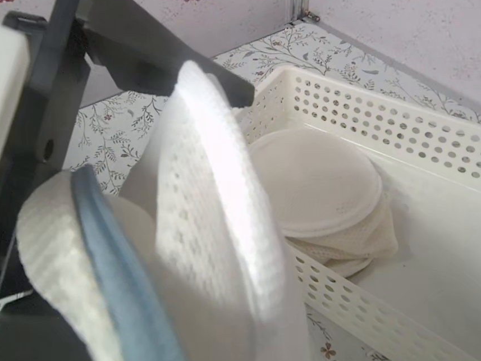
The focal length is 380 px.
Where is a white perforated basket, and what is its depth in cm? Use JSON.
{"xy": [461, 307], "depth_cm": 35.9}
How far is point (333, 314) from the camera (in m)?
0.352
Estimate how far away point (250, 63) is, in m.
0.727
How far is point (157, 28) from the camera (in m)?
0.143
